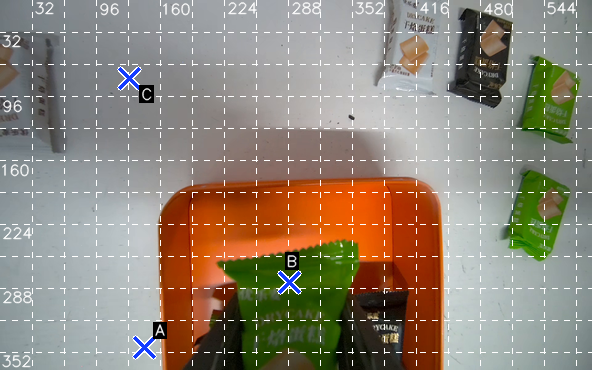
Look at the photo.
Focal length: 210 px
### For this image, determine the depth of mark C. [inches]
6.6 in

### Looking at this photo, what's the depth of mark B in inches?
2.9 in

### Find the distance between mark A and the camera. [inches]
6.8 in

